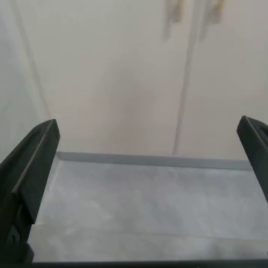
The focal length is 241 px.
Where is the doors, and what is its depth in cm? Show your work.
Pixel: (117, 68)
Edge pixels: (40, 77), (183, 77)
Apparent span = 183 − 40 = 143 px
True span ≈ 36.1 cm
Depth = focal length × true span / apparent span = 241 × 36.1 / 143 = 60.8 cm
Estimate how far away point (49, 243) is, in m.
0.686
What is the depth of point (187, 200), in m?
0.779
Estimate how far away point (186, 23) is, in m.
0.501
